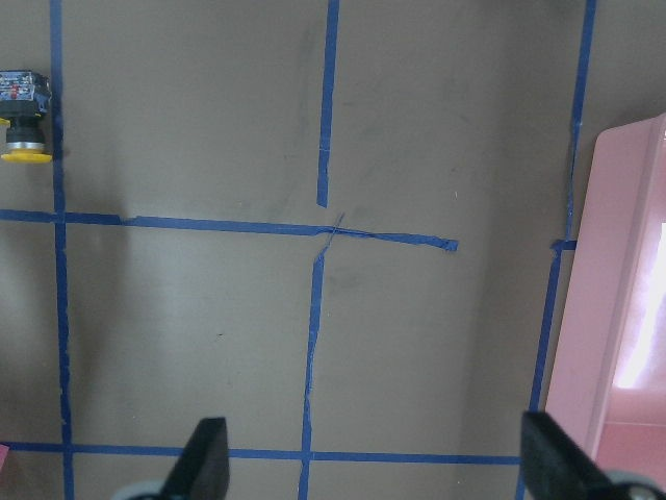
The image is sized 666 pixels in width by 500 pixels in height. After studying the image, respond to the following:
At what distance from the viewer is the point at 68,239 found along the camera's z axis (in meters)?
0.451

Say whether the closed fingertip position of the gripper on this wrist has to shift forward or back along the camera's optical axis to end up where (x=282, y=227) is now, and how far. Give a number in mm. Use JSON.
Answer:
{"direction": "forward", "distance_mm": 298}

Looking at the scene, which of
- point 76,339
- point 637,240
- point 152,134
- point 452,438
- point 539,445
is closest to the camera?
point 539,445

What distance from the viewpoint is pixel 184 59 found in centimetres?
42.8

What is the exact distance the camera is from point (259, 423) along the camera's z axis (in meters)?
0.493

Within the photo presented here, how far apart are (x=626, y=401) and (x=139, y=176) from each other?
54.1cm

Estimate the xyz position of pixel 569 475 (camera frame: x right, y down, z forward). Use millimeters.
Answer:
(56, 53, 114)

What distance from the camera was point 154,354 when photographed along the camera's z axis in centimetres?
47.5

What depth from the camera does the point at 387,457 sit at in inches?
19.98

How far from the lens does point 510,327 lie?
488 millimetres

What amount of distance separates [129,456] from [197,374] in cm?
11.5

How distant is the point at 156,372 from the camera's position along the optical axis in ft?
1.569

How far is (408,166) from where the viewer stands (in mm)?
454

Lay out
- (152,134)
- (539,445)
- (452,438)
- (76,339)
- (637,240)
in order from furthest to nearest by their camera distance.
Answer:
(452,438) > (76,339) > (152,134) > (637,240) > (539,445)

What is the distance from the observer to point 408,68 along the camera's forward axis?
43.8cm

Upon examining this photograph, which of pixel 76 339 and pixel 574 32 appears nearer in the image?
pixel 574 32

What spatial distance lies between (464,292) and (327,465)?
0.755ft

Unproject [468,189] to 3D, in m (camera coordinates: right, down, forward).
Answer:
(0.128, -0.060, 0.461)

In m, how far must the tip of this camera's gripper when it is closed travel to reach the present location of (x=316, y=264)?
0.311

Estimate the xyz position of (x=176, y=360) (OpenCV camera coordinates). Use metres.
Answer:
(-0.156, 0.108, 0.477)

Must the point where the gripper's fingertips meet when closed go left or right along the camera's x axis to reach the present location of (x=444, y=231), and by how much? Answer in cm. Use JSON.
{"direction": "right", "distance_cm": 9.5}

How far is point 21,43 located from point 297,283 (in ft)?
1.061

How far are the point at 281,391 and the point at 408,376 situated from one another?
130mm

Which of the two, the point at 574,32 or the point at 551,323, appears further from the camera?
the point at 551,323

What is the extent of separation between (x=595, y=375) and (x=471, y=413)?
0.443 feet

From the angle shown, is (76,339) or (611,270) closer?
(611,270)

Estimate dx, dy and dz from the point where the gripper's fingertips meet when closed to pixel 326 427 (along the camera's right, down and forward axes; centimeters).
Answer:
(-2.1, 12.3, 33.7)
